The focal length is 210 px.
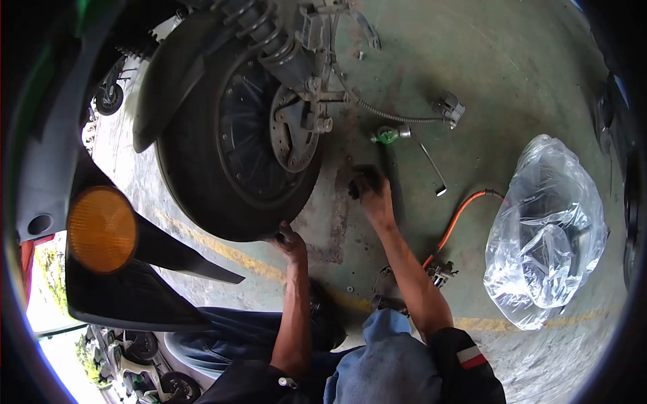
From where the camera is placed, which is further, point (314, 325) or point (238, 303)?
point (238, 303)

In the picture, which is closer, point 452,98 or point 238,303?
point 452,98

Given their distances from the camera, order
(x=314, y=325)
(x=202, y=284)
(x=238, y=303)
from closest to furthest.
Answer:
(x=314, y=325) → (x=238, y=303) → (x=202, y=284)

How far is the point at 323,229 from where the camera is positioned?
1.944ft

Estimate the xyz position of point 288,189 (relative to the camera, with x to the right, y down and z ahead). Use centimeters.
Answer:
(-7.6, -2.4, 44.4)

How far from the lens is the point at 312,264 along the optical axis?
611 mm

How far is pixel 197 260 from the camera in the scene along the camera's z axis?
191mm

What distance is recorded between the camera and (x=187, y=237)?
0.846m

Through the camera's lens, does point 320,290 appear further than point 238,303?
No

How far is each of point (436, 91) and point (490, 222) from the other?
393 mm

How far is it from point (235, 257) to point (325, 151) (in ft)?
1.705

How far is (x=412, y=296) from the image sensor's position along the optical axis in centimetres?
34.6

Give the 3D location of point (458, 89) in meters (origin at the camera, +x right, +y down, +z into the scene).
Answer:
(0.381, -0.316, 0.436)

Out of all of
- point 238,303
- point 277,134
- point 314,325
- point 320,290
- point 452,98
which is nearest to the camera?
point 277,134

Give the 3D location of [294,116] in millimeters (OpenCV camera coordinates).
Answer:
(-47, -135, 314)

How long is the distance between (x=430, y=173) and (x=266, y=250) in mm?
561

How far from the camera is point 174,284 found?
0.934 metres

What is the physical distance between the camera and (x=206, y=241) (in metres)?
0.785

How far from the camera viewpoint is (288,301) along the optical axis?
0.418m

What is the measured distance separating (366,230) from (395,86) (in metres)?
0.420

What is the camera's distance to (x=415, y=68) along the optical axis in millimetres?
477

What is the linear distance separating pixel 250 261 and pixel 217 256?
0.186 meters

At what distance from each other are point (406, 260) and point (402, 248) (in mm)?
28
